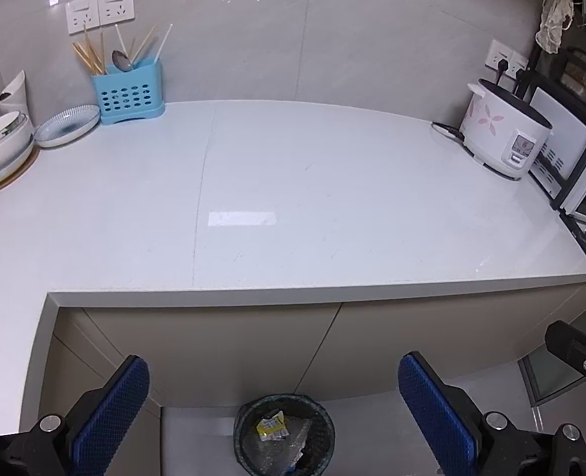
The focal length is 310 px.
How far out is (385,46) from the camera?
2.105 ft

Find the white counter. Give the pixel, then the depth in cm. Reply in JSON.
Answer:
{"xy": [326, 205], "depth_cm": 47.2}

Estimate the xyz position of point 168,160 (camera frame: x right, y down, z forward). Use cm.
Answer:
(-21.8, -14.3, 51.4)

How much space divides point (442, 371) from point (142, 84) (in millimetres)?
1208

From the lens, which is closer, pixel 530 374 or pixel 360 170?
pixel 360 170

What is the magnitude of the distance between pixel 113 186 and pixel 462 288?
0.583 m

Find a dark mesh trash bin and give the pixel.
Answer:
[315,453]

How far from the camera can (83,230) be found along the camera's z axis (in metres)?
0.384

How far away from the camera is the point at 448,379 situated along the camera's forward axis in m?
1.090

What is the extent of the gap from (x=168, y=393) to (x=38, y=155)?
2.290 ft

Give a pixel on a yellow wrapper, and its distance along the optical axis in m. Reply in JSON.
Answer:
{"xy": [271, 425], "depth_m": 0.833}

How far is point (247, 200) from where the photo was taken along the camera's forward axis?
1.505 ft

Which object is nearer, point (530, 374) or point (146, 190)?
point (146, 190)

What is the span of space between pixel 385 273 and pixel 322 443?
0.687 meters

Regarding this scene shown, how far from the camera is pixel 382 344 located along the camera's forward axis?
1.944ft

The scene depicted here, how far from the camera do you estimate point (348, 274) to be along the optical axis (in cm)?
38.8

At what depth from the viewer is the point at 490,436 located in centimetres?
5.7

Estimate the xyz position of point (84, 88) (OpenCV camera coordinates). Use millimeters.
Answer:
(-508, -397, 588)

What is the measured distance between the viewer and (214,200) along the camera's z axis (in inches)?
17.72

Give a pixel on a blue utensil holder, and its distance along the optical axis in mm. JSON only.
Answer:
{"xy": [129, 92], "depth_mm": 567}

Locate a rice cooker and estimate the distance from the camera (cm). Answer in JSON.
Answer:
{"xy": [505, 130], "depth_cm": 59.0}
